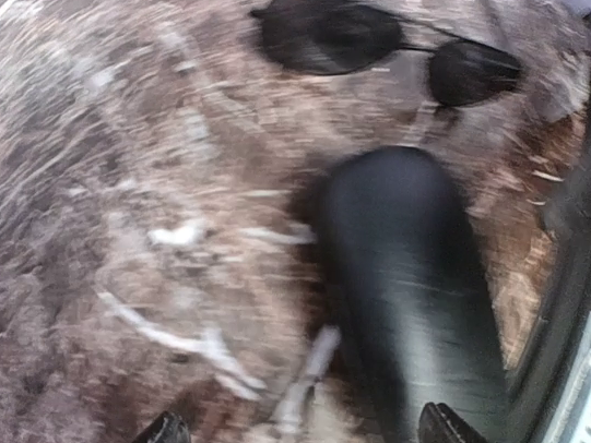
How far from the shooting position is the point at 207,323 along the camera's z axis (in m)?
0.133

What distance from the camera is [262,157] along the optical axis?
0.506 feet

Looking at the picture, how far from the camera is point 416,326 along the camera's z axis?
0.120 m

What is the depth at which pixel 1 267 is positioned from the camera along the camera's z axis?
0.114 m

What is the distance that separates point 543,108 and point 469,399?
21.6cm

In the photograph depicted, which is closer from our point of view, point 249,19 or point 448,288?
point 448,288

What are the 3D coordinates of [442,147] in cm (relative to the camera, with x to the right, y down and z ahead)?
(7.7, -3.9, 18.3)

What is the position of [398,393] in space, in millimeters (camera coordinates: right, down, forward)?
(35, 59, 117)

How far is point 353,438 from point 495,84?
0.179m

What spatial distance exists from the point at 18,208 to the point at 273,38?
0.126m

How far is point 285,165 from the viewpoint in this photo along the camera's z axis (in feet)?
0.513

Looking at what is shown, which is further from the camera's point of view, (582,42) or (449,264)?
(582,42)

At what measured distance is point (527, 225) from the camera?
0.190 metres

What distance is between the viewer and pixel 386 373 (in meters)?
0.119

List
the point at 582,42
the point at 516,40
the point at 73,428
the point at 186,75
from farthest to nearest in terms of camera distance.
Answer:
the point at 582,42
the point at 516,40
the point at 186,75
the point at 73,428

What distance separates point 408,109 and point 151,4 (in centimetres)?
14.2

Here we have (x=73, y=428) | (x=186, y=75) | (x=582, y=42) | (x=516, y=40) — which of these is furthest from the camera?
(x=582, y=42)

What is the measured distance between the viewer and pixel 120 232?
0.132 metres

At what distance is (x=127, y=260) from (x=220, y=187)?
0.046 meters

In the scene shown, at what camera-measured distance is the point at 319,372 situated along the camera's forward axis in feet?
0.459

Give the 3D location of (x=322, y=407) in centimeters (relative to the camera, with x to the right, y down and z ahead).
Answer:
(1.1, 7.4, 13.7)

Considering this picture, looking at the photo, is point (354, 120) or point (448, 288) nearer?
point (448, 288)

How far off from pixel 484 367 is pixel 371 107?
128mm
